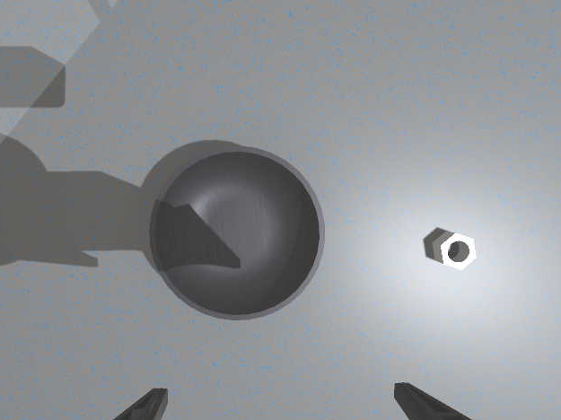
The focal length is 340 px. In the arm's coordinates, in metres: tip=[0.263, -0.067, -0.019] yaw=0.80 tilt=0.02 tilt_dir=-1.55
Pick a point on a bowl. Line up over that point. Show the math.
Bowl: at (237, 232)
Spot straight below the gripper: (272, 311)
Gap right in the image ≈ -0.020 m
Gap up in the image ≈ 0.041 m
Image right, in the arm's axes = (cos(yaw), sin(yaw)) = (cos(0.80), sin(0.80)) = (0.697, 0.717)
Image up, in the arm's axes = (-sin(yaw), cos(yaw)) = (-0.717, 0.697)
Move = gap right × image right + gap up × image up = -0.020 × (0.697, 0.717) + 0.041 × (-0.717, 0.697) = (-0.043, 0.014) m
New position = tip + move = (0.263, -0.067) + (-0.043, 0.014) = (0.220, -0.053) m
Length of the move = √((-0.043)² + 0.014²) = 0.045 m
Lined up to begin with (within 0.02 m)? 0.045 ≥ 0.02, so no
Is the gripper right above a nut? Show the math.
Nut: at (462, 254)
Spot straight below the gripper: (272, 311)
Gap right in the image ≈ 0.115 m
Gap up in the image ≈ 0.025 m
Image right, in the arm's axes = (cos(yaw), sin(yaw)) = (cos(0.80), sin(0.80)) = (0.697, 0.717)
Image up, in the arm's axes = (-sin(yaw), cos(yaw)) = (-0.717, 0.697)
Move = gap right × image right + gap up × image up = 0.115 × (0.697, 0.717) + 0.025 × (-0.717, 0.697) = (0.062, 0.100) m
New position = tip + move = (0.263, -0.067) + (0.062, 0.100) = (0.325, 0.033) m
Length of the move = √(0.062² + 0.100²) = 0.118 m
Lined up (within 0.02 m)? 0.118 ≥ 0.02, so no
